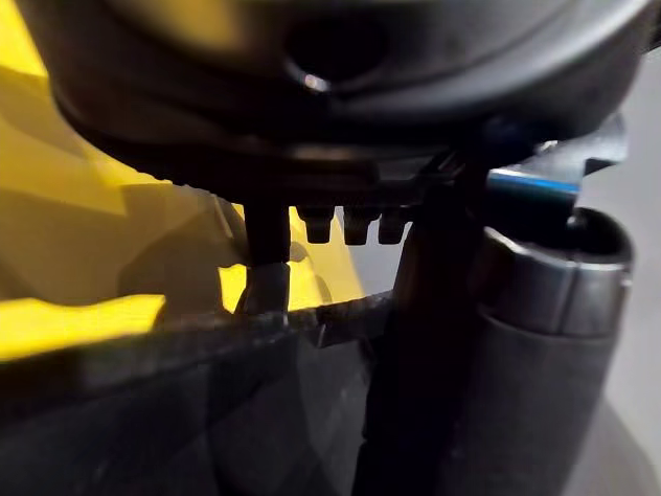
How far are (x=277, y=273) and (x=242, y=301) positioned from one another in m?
0.020

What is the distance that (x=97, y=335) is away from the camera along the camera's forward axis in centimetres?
7.3

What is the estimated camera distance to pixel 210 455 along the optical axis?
85 mm

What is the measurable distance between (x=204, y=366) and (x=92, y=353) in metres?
0.024

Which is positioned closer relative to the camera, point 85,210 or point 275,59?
point 275,59

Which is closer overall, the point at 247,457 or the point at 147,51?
the point at 147,51

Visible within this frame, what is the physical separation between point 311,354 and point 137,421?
0.180 ft

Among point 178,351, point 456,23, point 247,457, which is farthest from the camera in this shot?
point 247,457

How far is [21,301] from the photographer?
0.224 ft

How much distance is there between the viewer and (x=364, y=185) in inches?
2.55

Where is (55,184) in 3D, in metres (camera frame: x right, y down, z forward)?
(-0.071, -0.016, 0.085)

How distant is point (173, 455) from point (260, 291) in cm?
6.5

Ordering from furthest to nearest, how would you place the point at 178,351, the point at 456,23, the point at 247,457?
the point at 247,457 > the point at 178,351 > the point at 456,23

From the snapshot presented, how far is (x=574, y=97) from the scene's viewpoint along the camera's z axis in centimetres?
4.6

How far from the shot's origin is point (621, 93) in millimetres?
49

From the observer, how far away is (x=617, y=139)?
2.10 inches

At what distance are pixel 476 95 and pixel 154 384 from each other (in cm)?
8.2

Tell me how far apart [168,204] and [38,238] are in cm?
4.7

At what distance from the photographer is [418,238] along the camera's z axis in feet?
0.203

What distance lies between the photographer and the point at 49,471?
0.052m

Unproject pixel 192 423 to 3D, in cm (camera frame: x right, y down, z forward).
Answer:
(-3.5, 4.5, 8.0)

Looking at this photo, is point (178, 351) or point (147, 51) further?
point (178, 351)

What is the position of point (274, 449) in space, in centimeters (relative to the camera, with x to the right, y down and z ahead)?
(-1.9, 6.8, 10.3)
